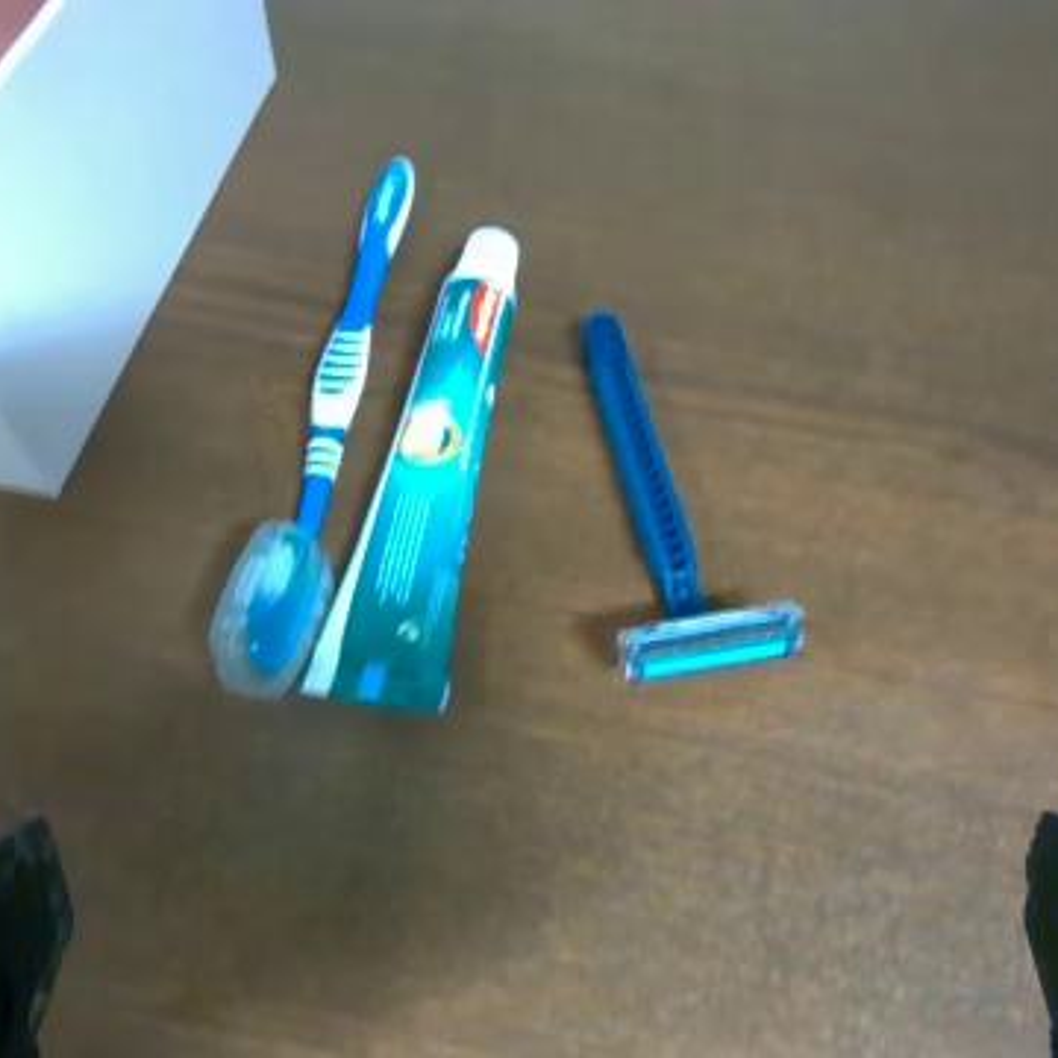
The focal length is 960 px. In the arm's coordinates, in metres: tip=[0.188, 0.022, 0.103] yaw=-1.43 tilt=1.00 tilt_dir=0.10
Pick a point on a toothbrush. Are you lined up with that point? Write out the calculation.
Toothbrush: pixel (274, 603)
Where the gripper would land, going straight down: (489, 1006)
Gap right in the image ≈ -0.051 m
Gap up in the image ≈ 0.079 m
Image right, in the arm's axes = (cos(yaw), sin(yaw)) = (cos(-1.43), sin(-1.43)) = (0.140, -0.990)
Image up, in the arm's axes = (-sin(yaw), cos(yaw)) = (0.990, 0.140)
Move = gap right · image right + gap up · image up = -0.051 · (0.140, -0.990) + 0.079 · (0.990, 0.140) = (0.071, 0.062) m
New position = tip + move = (0.188, 0.022) + (0.071, 0.062) = (0.259, 0.084) m
Length of the move = √(0.071² + 0.062²) = 0.094 m
Lined up (within 0.02 m)? 0.094 ≥ 0.02, so no
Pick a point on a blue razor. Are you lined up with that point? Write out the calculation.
Blue razor: pixel (712, 642)
Where the gripper would land, going straight down: (489, 1006)
Gap right in the image ≈ 0.049 m
Gap up in the image ≈ 0.075 m
Image right, in the arm's axes = (cos(yaw), sin(yaw)) = (cos(-1.43), sin(-1.43)) = (0.140, -0.990)
Image up, in the arm's axes = (-sin(yaw), cos(yaw)) = (0.990, 0.140)
Move = gap right · image right + gap up · image up = 0.049 · (0.140, -0.990) + 0.075 · (0.990, 0.140) = (0.081, -0.038) m
New position = tip + move = (0.188, 0.022) + (0.081, -0.038) = (0.269, -0.016) m
Length of the move = √(0.081² + (-0.038)²) = 0.089 m
Lined up (within 0.02 m)? 0.089 ≥ 0.02, so no
